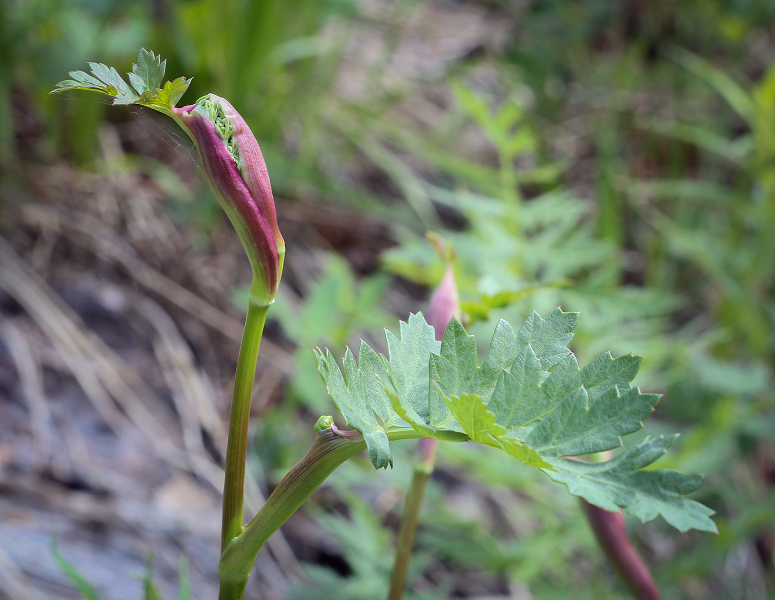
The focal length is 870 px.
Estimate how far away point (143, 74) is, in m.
0.157
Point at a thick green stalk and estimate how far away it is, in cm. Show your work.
Pixel: (239, 425)
Opposite edges: (223, 548), (253, 299)
Apparent size = √((253 - 223)² + (548 - 299)²) = 251 px
True size ≈ 4.9 cm
Distance = focal length · true size / apparent size = 870 · 4.9 / 251 = 17.0 cm
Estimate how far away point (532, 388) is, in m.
0.167
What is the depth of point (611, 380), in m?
0.168
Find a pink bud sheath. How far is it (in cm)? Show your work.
Pixel: (238, 186)
Opposite edges: (206, 95), (273, 300)
Apparent size = √((273 - 206)² + (300 - 95)²) = 216 px
True size ≈ 4.0 cm
Distance = focal length · true size / apparent size = 870 · 4.0 / 216 = 16.1 cm
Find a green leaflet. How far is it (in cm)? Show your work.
Pixel: (517, 408)
Opposite edges: (315, 349), (699, 476)
Apparent size = √((699 - 315)² + (476 - 349)²) = 404 px
True size ≈ 7.8 cm
Distance = focal length · true size / apparent size = 870 · 7.8 / 404 = 16.8 cm
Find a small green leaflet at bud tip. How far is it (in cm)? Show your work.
Pixel: (138, 81)
Opposite edges: (59, 82), (187, 87)
Apparent size = √((187 - 59)² + (87 - 82)²) = 128 px
True size ≈ 2.3 cm
Distance = focal length · true size / apparent size = 870 · 2.3 / 128 = 15.6 cm
